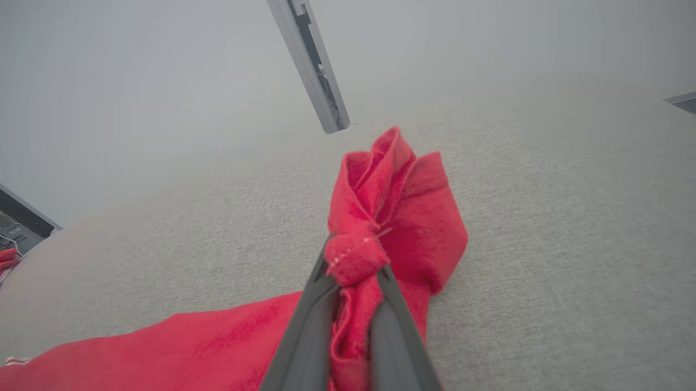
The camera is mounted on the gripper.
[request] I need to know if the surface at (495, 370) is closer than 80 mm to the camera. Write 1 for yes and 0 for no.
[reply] 0
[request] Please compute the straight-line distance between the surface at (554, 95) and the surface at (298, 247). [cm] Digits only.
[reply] 30
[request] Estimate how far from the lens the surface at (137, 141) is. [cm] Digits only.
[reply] 67
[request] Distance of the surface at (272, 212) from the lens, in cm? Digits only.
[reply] 27
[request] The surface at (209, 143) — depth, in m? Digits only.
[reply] 0.68
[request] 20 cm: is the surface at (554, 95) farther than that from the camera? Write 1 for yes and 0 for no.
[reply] 1
